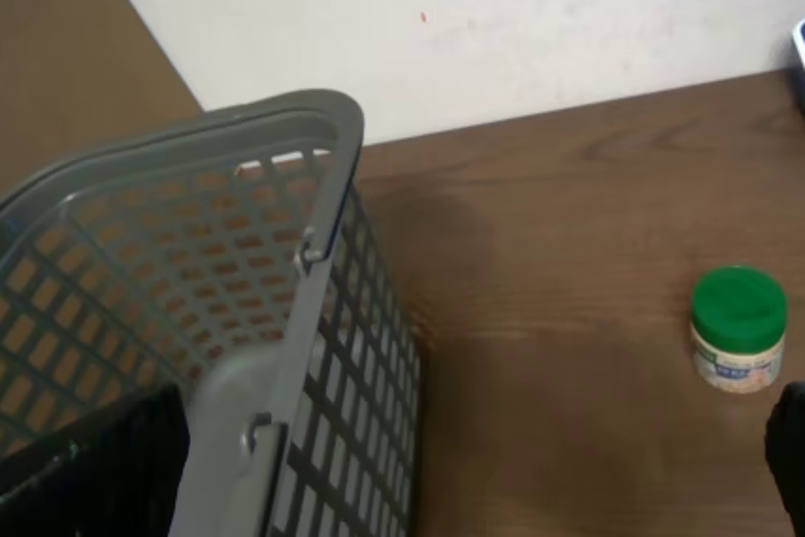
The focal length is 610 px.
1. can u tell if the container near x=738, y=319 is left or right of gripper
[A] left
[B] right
B
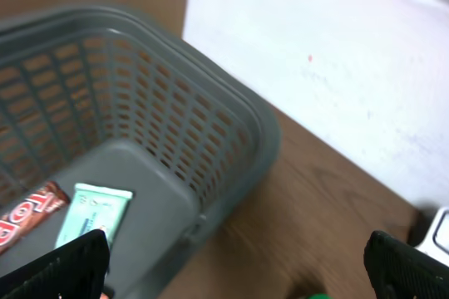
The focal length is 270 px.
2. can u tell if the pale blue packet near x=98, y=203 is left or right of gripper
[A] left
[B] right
A
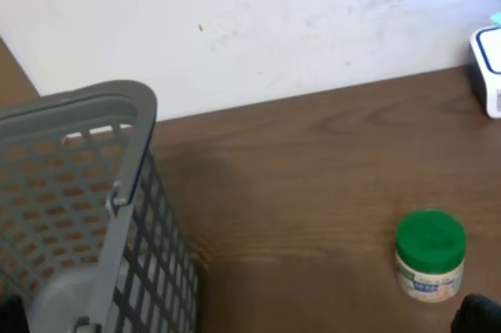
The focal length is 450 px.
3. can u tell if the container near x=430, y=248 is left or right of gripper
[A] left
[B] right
B
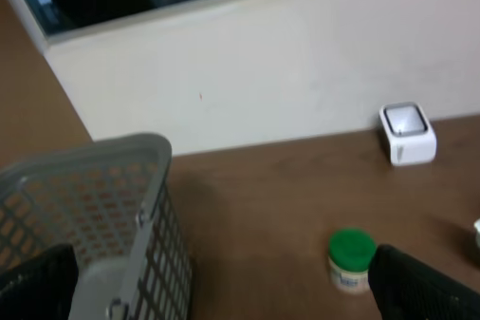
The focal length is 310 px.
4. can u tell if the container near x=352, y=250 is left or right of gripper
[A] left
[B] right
B
